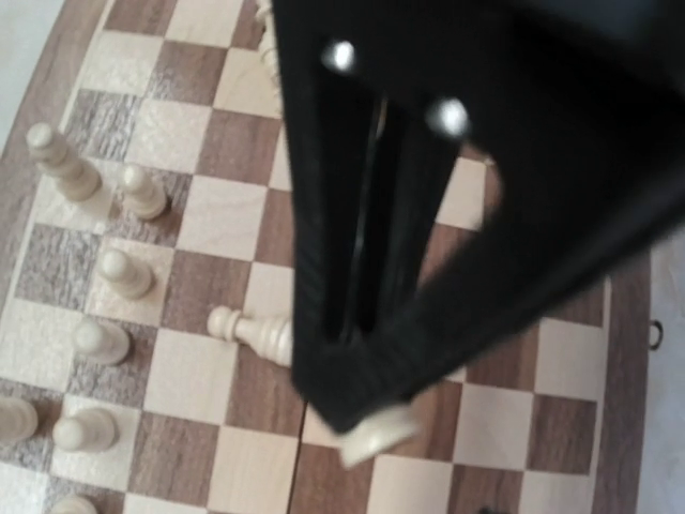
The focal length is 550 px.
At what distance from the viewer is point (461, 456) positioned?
0.645 feet

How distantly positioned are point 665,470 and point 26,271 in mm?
297

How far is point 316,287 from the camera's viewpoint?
96 mm

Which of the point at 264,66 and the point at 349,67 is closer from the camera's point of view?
the point at 349,67

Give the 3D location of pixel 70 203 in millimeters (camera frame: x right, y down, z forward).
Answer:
(-106, -21, 203)

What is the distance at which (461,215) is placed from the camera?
220mm

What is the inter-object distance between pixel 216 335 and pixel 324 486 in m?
0.067

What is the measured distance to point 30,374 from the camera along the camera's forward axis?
7.32 inches

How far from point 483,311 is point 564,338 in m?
0.166

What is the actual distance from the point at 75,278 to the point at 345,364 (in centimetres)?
14.5

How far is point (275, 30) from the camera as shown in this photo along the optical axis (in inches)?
3.22

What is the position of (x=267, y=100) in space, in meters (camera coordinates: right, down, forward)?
(-0.029, -0.066, 0.222)

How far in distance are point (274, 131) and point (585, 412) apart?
17.2cm

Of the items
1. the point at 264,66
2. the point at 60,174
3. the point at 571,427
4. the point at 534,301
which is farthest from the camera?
the point at 264,66

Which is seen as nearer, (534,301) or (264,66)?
(534,301)

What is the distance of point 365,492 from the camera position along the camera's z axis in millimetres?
189

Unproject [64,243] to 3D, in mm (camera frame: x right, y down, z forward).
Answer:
(-106, -5, 199)

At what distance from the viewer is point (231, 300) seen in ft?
0.659

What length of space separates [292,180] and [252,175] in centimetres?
12.6

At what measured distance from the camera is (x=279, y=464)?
0.618 feet

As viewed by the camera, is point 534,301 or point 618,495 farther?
point 618,495

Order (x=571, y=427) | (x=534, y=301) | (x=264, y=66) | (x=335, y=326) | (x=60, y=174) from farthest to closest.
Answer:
(x=264, y=66) > (x=571, y=427) > (x=60, y=174) > (x=335, y=326) > (x=534, y=301)

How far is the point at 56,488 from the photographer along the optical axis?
0.580 ft
